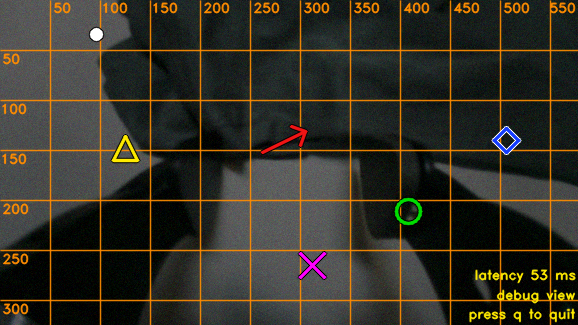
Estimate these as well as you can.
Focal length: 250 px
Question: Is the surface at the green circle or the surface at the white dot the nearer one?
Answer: The surface at the green circle.

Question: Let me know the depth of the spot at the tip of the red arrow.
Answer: Looks like 119 mm.

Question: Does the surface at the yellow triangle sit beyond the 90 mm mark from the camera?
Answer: Yep.

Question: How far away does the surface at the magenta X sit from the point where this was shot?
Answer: That's 138 mm.

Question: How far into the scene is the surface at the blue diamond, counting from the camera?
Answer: Its depth is about 137 mm.

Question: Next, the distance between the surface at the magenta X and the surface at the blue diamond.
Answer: Looks like 130 mm.

